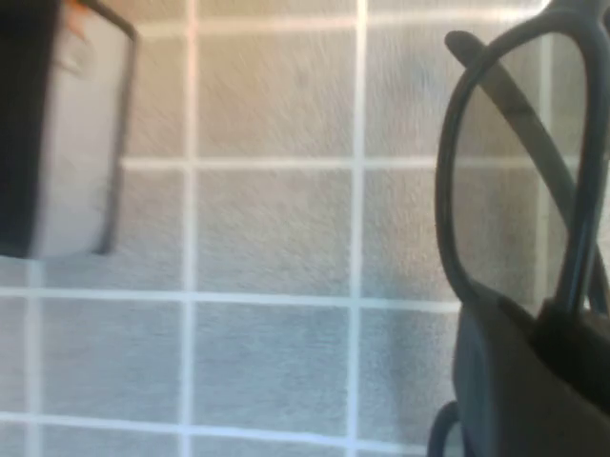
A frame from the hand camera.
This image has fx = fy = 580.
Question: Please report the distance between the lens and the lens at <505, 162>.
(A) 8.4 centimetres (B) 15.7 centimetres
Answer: B

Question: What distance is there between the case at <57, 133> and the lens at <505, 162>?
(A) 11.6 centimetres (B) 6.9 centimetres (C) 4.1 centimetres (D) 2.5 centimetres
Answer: A

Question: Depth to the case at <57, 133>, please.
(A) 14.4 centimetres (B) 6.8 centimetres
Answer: A

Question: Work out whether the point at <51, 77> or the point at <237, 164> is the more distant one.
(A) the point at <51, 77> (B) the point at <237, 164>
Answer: B

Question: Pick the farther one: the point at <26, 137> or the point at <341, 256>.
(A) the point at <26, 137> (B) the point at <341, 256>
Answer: B

